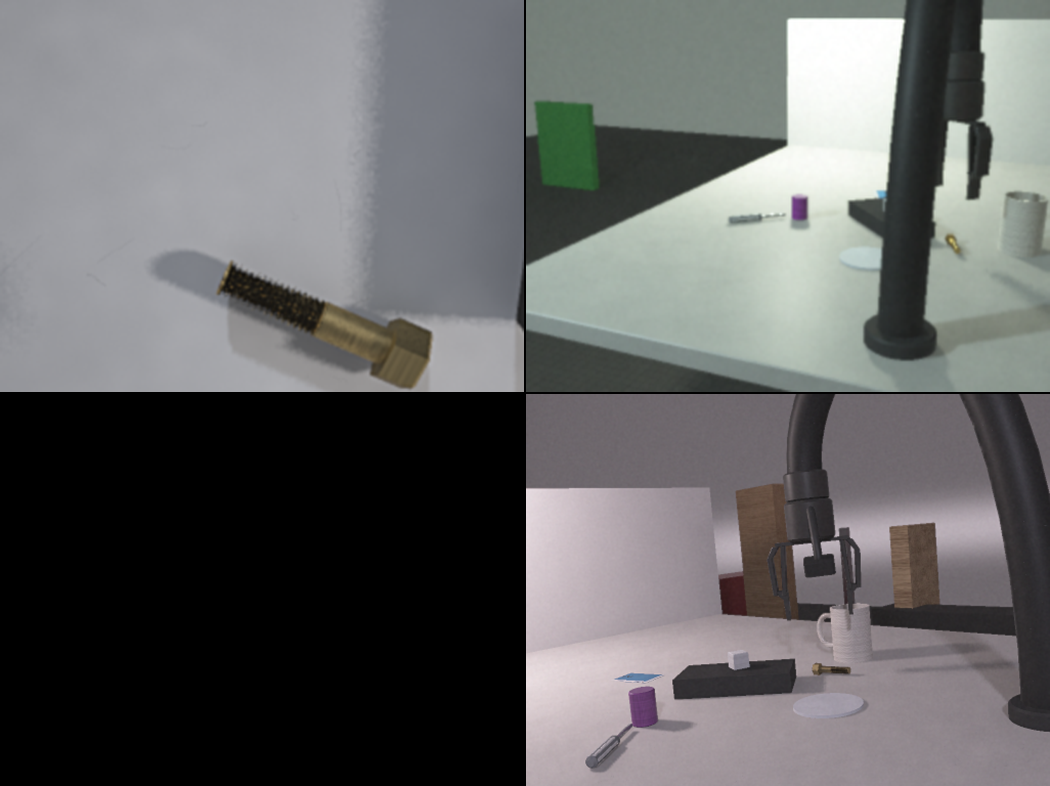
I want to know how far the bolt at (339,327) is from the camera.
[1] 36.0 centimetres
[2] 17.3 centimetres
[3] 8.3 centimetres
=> 2
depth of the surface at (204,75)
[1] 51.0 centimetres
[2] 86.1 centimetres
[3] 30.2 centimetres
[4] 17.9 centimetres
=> 4
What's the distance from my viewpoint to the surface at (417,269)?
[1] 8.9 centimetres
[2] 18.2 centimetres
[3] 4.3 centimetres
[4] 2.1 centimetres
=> 2
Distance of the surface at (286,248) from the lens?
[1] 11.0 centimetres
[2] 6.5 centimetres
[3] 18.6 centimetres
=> 3
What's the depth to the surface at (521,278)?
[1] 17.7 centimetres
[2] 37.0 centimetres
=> 1
